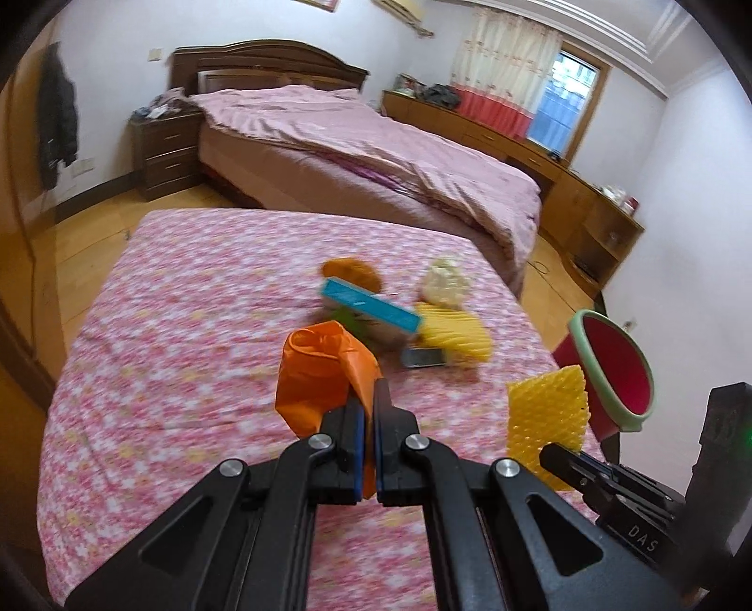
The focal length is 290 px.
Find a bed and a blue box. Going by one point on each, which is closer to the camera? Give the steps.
Bed: pixel (376, 155), depth ≈ 97.1 cm
Blue box: pixel (372, 305), depth ≈ 23.8 cm
Compare the depths: 23.8 < 97.1
Answer: blue box
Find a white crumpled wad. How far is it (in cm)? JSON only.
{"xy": [444, 282], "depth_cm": 32.0}
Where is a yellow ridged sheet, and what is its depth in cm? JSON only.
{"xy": [455, 335], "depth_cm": 26.2}
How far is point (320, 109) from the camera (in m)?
1.721
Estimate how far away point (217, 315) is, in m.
0.246
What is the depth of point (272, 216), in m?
0.394
